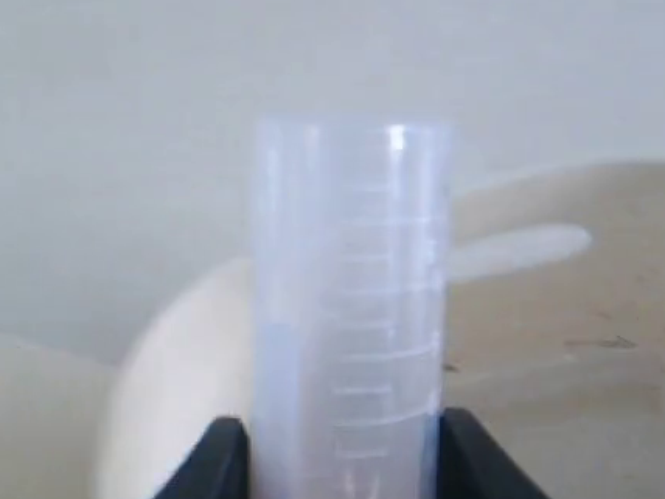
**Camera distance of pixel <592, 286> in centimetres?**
26.3

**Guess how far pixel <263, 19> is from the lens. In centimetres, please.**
38.1

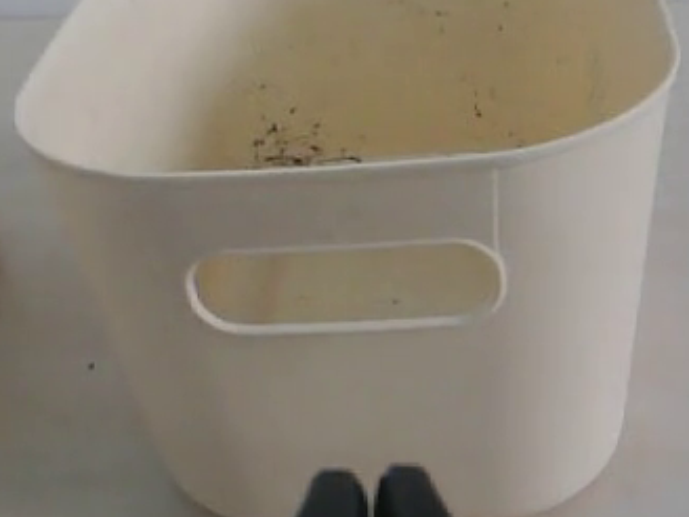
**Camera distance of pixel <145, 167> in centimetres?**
38.4

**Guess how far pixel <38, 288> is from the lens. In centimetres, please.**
46.8

